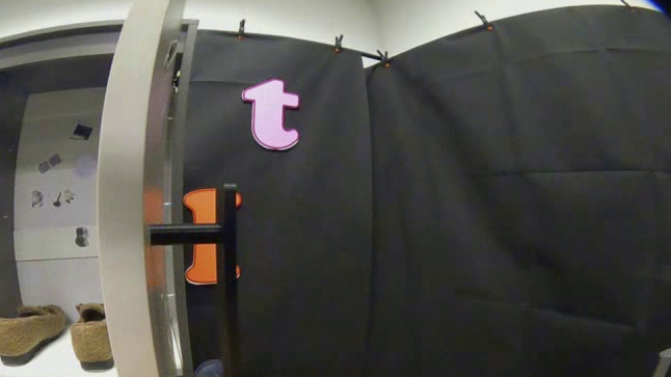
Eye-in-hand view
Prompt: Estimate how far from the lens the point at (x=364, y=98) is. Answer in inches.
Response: 54.0 in

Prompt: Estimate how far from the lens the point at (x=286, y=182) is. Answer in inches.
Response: 46.3 in

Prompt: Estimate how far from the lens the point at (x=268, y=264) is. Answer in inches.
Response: 43.2 in

